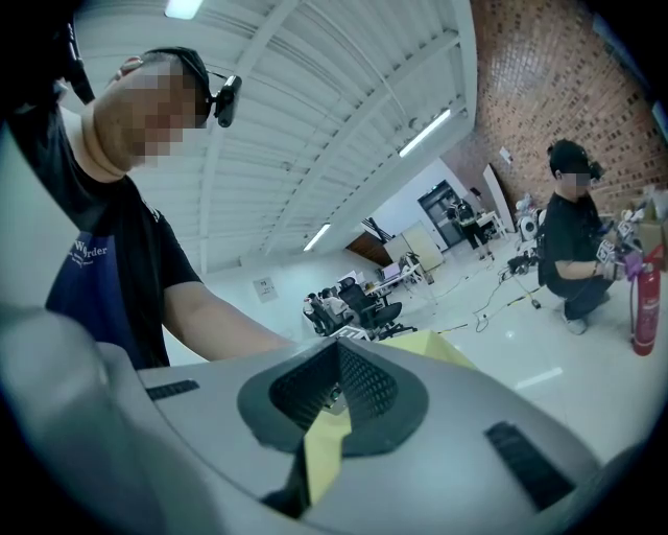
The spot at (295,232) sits 409 centimetres from the camera.
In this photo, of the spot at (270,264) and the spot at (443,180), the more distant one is the spot at (443,180).
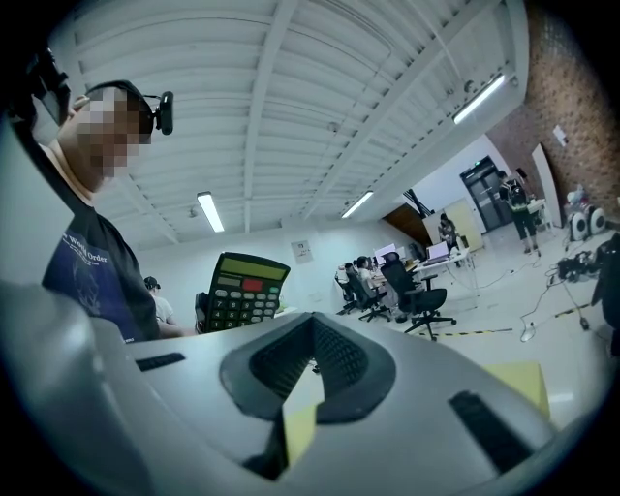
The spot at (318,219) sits 437 centimetres from the camera.
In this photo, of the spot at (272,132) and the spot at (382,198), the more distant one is the spot at (382,198).
